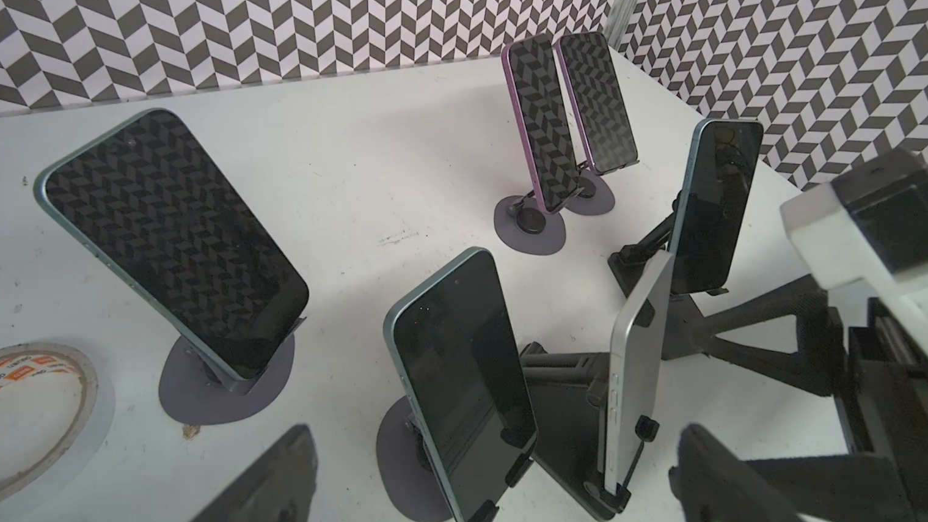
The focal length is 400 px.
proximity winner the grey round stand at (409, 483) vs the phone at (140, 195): the phone
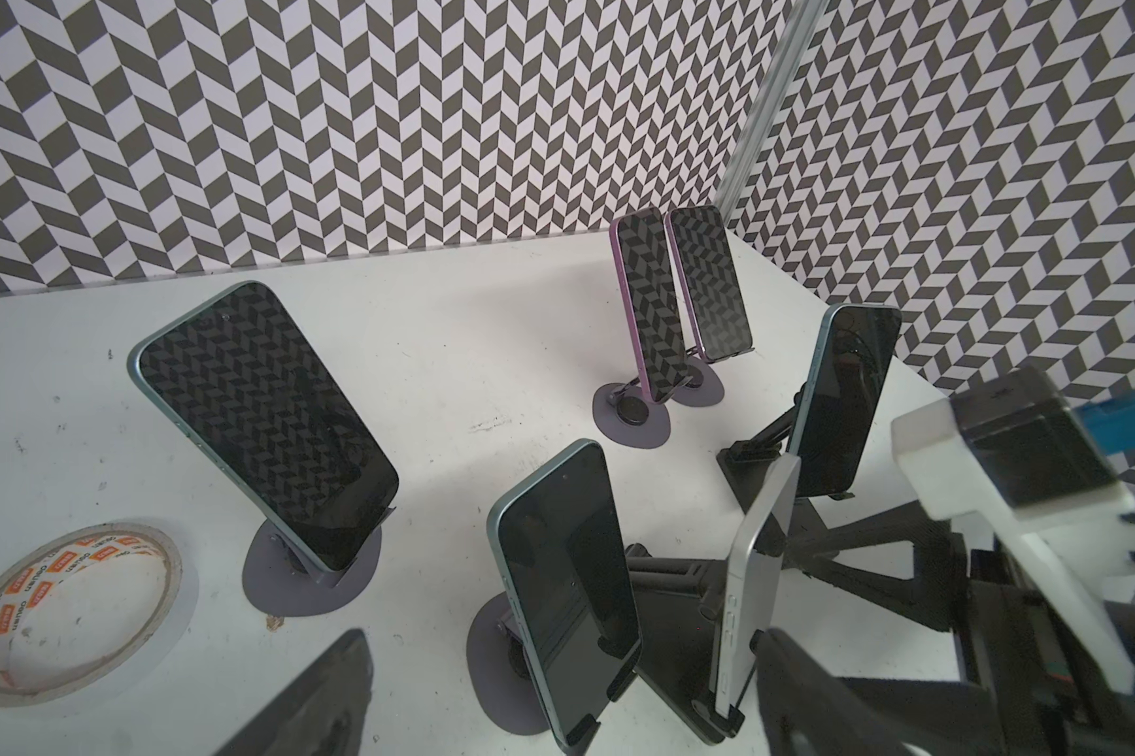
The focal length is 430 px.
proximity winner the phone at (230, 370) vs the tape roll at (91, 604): the phone
